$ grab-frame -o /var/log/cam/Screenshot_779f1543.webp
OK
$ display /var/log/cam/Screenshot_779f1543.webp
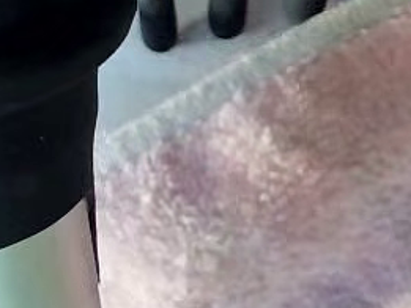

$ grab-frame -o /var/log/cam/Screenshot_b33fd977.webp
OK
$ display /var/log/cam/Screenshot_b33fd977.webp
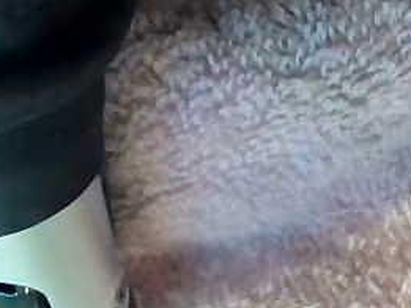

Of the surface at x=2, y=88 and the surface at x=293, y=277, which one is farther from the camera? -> the surface at x=293, y=277
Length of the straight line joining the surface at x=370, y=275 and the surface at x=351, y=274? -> 0.4 cm
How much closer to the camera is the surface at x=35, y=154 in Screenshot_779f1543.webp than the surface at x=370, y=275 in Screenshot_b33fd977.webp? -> 4.5 cm
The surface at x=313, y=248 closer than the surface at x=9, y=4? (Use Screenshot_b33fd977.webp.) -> no
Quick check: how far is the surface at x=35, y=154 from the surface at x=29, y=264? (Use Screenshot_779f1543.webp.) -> 1.8 cm
